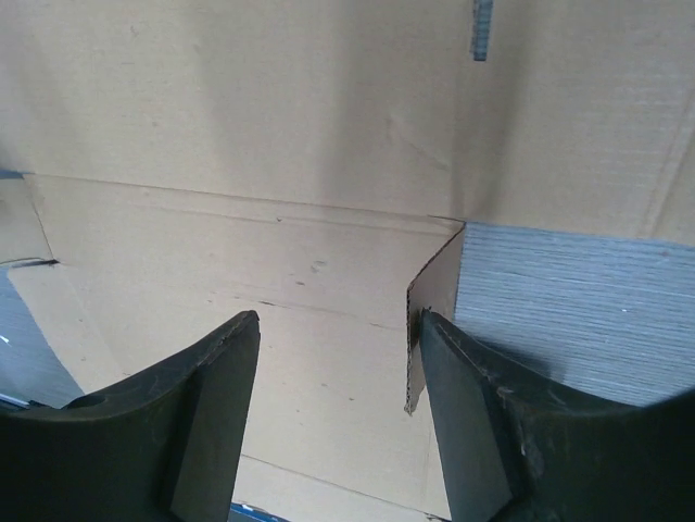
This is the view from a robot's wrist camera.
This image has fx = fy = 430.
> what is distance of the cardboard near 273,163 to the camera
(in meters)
approx. 0.190 m
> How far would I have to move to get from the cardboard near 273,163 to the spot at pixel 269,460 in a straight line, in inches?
approx. 10.3 in
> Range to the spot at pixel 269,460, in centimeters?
approx. 34.9 cm
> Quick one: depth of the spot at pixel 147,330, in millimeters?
approx. 303 mm
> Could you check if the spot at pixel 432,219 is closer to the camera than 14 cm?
no
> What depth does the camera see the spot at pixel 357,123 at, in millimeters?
approx. 167 mm
